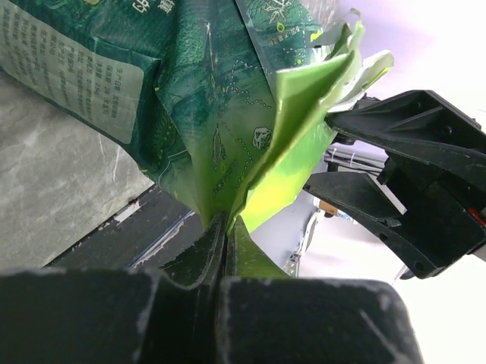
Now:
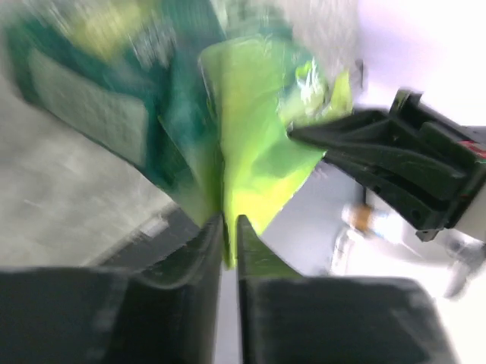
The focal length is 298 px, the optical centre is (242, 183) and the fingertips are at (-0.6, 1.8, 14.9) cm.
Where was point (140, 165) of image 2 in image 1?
[128, 145]
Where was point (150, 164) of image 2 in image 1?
[138, 143]
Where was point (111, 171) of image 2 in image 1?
[81, 149]
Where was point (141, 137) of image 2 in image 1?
[135, 113]
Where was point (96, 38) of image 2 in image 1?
out of view
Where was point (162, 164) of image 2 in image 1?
[151, 143]
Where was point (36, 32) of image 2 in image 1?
out of view
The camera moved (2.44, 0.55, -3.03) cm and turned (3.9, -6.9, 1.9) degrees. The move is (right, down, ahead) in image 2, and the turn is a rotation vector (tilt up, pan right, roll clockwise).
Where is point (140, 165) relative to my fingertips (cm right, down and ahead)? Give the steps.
Same point in image 1: (128, 145)
Lens distortion: small
Without the rotation = (128, 145) rotated by (-3.9, 6.9, -1.9) degrees = (167, 170)
Shift in x = 167 - 140 = 27 px
Pixels from centre = 167 - 242 = -75 px
Depth = (focal length × move right - pixels from centre × move ahead) / shift = (298 × 2.44 - (-75) × (-3.03)) / 27 = (727.12 - 227.25) / 27 = 499.87 / 27 = 18.5 cm
Right of the camera = (x - centre x) × depth / focal length = (140 - 242) × 18.5 / 298 = -6.3 cm
Down from the camera = (y - centre y) × depth / focal length = (165 - 183) × 18.5 / 298 = -1.1 cm
Offset = (right, down, depth) - fingertips = (-6.3, -1.1, 18.5) - (-0.6, 1.8, 14.9) = (-5.7, -2.9, 3.6) cm
Between the fingers? no
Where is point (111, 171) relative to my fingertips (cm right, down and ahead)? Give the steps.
Same point in image 1: (81, 149)
Lens distortion: small
Without the rotation = (81, 149) rotated by (-3.9, 6.9, -1.9) degrees = (125, 175)
Shift in x = 125 - 111 = 14 px
Pixels from centre = 125 - 242 = -117 px
Depth = (focal length × move right - pixels from centre × move ahead) / shift = (298 × 2.44 - (-117) × (-3.03)) / 14 = (727.12 - 354.51) / 14 = 372.61 / 14 = 26.6 cm
Right of the camera = (x - centre x) × depth / focal length = (111 - 242) × 26.6 / 298 = -11.7 cm
Down from the camera = (y - centre y) × depth / focal length = (171 - 183) × 26.6 / 298 = -1.1 cm
Offset = (right, down, depth) - fingertips = (-11.7, -1.1, 26.6) - (-0.6, 1.8, 14.9) = (-11.1, -2.9, 11.7) cm
Between the fingers? no
